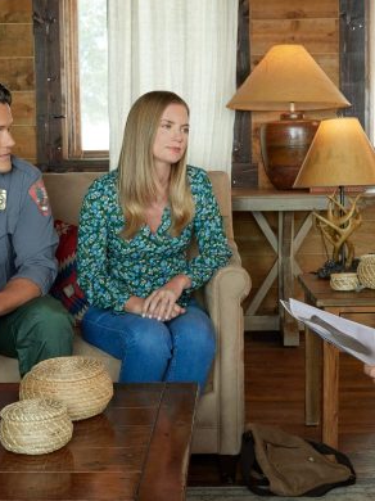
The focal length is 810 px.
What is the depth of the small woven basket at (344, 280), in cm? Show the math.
Endpoints: (329, 281), (359, 281)
True size ≈ 8.7 cm
Size in pixels = 359 − 329 = 30 px
Depth = focal length × true size ÷ size in pixels = 810 × 8.7 ÷ 30 = 234.9 cm
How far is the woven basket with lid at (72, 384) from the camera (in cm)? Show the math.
Endpoints: (19, 388), (114, 388)
True size ≈ 17.3 cm
Size in pixels = 114 − 19 = 95 px
Depth = focal length × true size ÷ size in pixels = 810 × 17.3 ÷ 95 = 147.5 cm
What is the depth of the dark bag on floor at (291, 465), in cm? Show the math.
Endpoints: (239, 456), (356, 476)
True size ≈ 32.6 cm
Size in pixels = √((356 − 239)² + (476 − 456)²) = 119 px
Depth = focal length × true size ÷ size in pixels = 810 × 32.6 ÷ 119 = 221.9 cm
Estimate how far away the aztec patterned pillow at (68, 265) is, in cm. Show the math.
Endpoints: (62, 221), (75, 323)
True size ≈ 31.9 cm
Size in pixels = √((75 − 62)² + (323 − 221)²) = 103 px
Depth = focal length × true size ÷ size in pixels = 810 × 31.9 ÷ 103 = 250.9 cm
